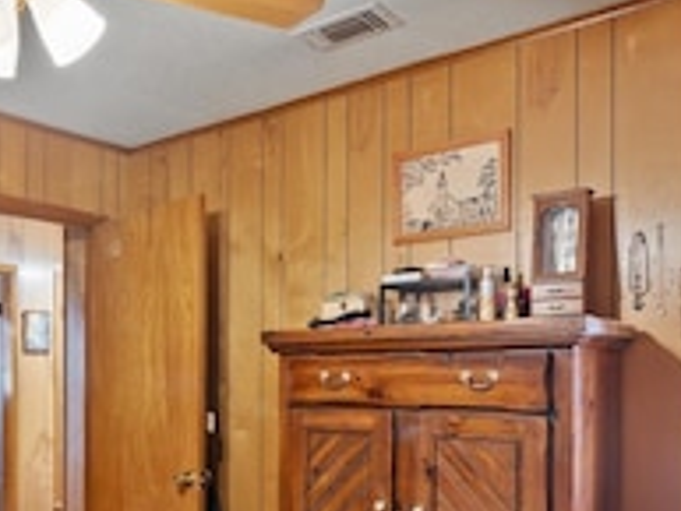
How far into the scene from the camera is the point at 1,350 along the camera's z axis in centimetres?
521

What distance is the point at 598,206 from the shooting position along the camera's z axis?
2878mm

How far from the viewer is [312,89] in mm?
3421

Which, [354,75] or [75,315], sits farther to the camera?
[75,315]

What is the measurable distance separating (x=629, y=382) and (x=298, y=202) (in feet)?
4.52

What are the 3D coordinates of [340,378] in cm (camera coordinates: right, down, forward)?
(-2, 40, 270)

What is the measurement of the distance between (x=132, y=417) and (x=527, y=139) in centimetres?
183

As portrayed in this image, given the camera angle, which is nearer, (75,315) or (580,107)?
(580,107)

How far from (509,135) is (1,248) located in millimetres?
3394

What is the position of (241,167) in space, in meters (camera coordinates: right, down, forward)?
(-0.45, -0.35, 3.64)

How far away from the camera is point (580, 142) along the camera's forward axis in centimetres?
294

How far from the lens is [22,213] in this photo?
3.49 m

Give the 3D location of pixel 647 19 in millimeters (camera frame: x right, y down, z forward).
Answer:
(820, -647, 2874)

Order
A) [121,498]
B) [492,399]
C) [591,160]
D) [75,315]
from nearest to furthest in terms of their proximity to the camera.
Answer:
1. [492,399]
2. [591,160]
3. [121,498]
4. [75,315]

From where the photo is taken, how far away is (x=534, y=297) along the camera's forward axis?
2.78 meters

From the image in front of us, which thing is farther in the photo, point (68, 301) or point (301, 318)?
point (68, 301)

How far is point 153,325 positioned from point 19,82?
1085 mm

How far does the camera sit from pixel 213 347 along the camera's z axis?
11.8ft

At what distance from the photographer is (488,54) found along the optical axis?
3125 mm

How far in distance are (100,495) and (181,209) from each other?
1.34 m

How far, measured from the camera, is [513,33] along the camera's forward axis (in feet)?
10.00

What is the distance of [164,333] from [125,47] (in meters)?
1.14

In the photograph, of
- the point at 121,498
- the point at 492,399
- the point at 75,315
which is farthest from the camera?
the point at 75,315
